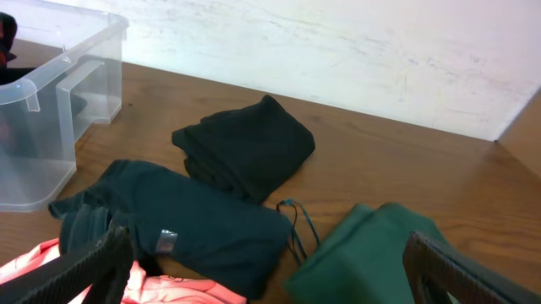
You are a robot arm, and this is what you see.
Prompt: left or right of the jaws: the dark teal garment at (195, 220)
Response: Left

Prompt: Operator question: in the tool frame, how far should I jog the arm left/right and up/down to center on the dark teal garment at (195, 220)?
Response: 6.5cm to the left, 8.6cm down

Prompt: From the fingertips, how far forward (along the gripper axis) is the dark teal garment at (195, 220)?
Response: 12.2cm

